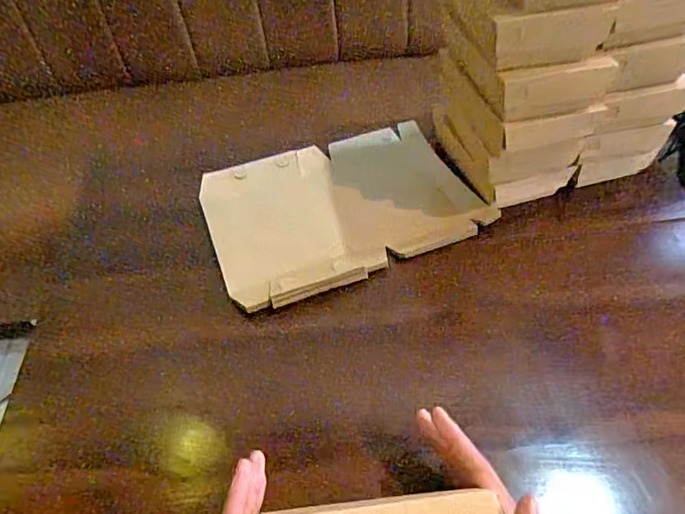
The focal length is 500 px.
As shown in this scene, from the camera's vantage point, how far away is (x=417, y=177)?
659mm

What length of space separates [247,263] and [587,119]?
395mm

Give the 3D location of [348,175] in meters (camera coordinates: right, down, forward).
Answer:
(0.007, -0.109, 0.670)

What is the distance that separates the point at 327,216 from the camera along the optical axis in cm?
62.0

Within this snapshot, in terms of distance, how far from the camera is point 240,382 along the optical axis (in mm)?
514

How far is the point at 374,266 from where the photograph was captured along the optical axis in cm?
56.0

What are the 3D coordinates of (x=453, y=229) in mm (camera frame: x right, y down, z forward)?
(132, -32, 594)

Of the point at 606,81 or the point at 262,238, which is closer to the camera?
the point at 606,81

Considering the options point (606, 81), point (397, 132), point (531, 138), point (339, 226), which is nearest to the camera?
point (606, 81)

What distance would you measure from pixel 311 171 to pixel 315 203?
66 mm

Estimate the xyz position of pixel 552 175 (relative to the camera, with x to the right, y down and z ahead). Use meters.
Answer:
(0.245, -0.095, 0.582)

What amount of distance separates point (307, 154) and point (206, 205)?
0.522 feet

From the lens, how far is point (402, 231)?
0.60m

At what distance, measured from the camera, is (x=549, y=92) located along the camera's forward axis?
52.0cm

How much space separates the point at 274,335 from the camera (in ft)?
1.76

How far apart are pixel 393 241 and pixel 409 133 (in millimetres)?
208

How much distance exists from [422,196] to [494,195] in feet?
0.30

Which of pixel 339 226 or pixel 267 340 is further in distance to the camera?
pixel 339 226

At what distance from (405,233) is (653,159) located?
0.33 metres

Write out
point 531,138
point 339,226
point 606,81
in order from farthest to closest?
1. point 339,226
2. point 531,138
3. point 606,81

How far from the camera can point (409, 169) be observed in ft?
2.20

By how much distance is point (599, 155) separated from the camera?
587 millimetres

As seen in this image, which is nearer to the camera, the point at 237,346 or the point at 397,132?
the point at 237,346
